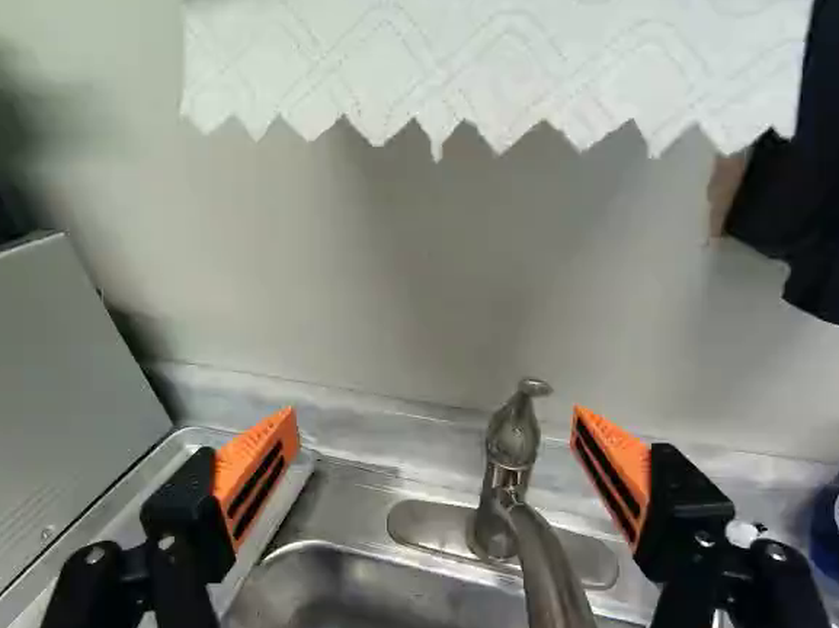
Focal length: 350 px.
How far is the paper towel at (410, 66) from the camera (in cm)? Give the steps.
Real size ≈ 19.7 cm
Edge pixels: (185, 66), (799, 66)
Size in pixels = 799 − 185 = 614 px
Depth = focal length × real size ÷ size in pixels = 350 × 19.7 ÷ 614 = 11.2 cm
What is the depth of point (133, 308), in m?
0.491
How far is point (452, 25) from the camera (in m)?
0.105
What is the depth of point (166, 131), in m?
0.340
